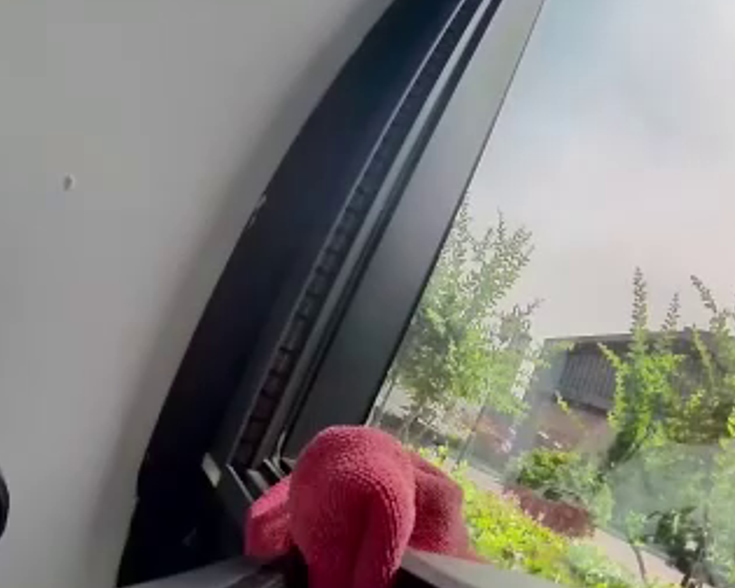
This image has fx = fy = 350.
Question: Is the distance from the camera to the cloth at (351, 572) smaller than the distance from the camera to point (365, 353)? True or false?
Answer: True.

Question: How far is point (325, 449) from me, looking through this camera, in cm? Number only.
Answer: 9

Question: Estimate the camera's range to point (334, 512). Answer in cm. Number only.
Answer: 7

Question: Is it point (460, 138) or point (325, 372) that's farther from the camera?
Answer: point (460, 138)

